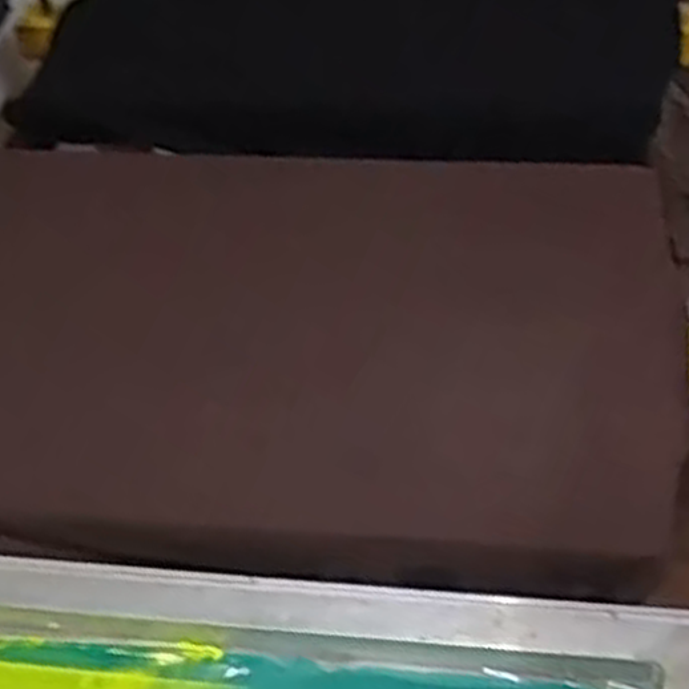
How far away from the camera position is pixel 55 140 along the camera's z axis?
112.2cm

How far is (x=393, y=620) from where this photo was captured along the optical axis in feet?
1.971

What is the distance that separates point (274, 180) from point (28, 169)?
0.235 m

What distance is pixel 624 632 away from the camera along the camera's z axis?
0.585 metres

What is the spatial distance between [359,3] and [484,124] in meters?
0.202

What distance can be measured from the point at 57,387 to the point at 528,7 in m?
0.702

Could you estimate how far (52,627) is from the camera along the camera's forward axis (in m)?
0.640

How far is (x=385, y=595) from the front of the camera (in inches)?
24.18

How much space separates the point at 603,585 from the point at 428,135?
0.811 metres

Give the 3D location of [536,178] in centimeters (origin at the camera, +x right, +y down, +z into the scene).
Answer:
(16.9, -14.2, 93.5)

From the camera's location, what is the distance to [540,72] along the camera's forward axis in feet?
4.035

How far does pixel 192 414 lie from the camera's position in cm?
71.5

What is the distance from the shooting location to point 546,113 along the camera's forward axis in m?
1.278

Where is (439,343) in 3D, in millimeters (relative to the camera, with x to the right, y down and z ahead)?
(82, 1, 899)

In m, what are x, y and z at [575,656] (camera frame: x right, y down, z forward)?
(0.132, 0.177, 0.582)

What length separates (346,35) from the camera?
1.315 meters
